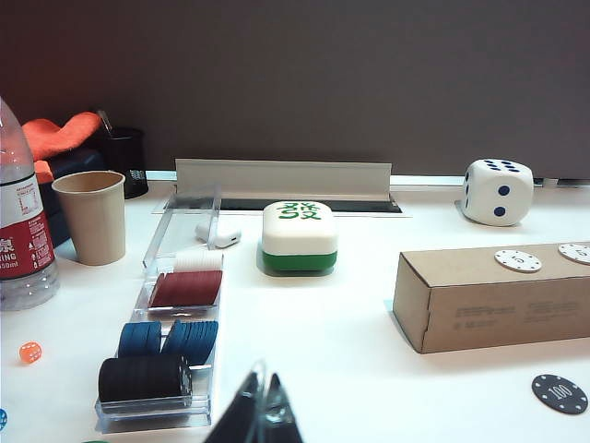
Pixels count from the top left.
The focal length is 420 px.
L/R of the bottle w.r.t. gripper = left
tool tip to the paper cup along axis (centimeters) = 33.9
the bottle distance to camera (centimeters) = 40.0
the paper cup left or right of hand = left
